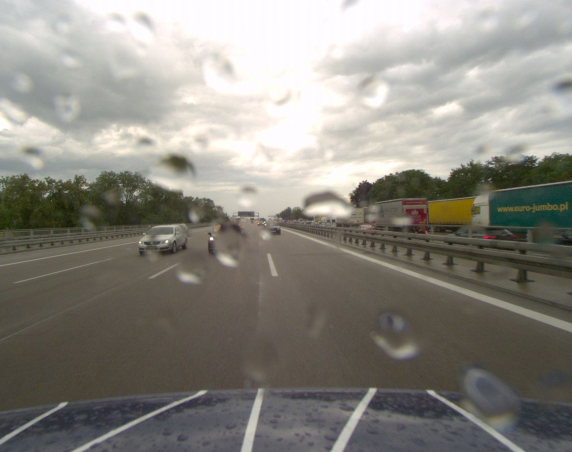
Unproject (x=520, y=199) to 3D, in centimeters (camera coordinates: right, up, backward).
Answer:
(1679, 193, -2518)

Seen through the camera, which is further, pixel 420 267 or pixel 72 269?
pixel 72 269

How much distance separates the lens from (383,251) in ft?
49.5

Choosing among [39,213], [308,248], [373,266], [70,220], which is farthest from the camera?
[70,220]

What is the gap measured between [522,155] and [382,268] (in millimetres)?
77418

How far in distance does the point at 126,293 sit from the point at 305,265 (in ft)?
20.3

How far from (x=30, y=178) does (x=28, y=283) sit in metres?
68.8

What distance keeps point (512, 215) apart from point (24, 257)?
32375mm

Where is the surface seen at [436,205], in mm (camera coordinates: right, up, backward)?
(18884, 2543, -43464)

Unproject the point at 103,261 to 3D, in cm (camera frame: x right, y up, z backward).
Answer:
(-830, -161, -1431)

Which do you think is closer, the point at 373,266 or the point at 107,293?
the point at 107,293

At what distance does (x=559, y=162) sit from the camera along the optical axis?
59.9 m

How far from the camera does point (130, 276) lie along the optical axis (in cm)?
1014

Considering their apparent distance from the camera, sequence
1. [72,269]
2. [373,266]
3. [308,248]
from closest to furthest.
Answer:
1. [373,266]
2. [72,269]
3. [308,248]

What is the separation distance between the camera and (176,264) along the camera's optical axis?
12811 mm

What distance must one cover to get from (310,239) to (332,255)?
1159 centimetres

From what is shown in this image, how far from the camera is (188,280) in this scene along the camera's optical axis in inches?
366

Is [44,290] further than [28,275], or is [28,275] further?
[28,275]

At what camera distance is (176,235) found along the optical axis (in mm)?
17391

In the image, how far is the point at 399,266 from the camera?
37.0 feet

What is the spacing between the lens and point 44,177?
60453mm

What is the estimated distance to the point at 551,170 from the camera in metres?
64.0

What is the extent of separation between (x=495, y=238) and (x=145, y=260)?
17.0 m
